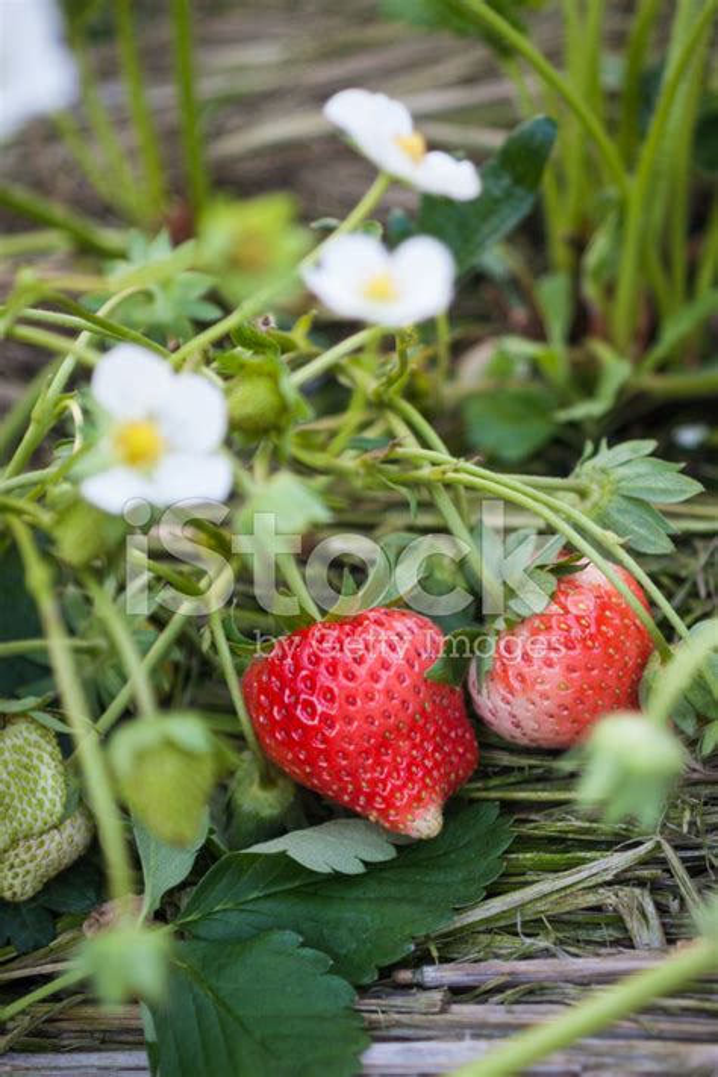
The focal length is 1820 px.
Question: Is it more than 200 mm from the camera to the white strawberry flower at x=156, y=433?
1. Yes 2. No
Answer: 1.

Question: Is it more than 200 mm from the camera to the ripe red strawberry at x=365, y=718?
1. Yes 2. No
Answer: 1.

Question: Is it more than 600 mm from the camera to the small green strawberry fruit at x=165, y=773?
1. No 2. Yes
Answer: 1.

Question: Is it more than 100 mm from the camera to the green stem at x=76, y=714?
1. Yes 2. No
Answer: 1.

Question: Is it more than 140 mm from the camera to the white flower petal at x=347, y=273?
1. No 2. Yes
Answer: 2.

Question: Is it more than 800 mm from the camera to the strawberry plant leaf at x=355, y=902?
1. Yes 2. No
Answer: 2.

